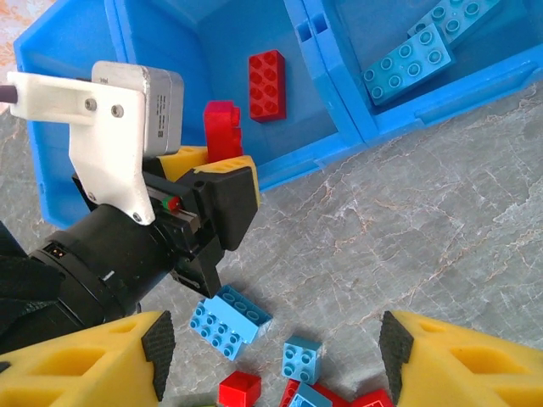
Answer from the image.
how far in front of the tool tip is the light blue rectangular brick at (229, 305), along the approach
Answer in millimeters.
178 mm.
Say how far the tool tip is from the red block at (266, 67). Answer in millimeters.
286 mm.
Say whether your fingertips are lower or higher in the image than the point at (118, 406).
Higher.
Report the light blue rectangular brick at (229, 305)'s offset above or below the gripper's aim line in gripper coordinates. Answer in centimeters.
16.2 cm down.
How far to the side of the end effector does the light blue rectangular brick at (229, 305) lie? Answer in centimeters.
4.5 cm to the left.
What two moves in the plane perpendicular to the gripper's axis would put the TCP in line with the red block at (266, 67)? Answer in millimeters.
9 mm to the left, then 48 mm up.
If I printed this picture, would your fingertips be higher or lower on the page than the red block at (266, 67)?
Lower.
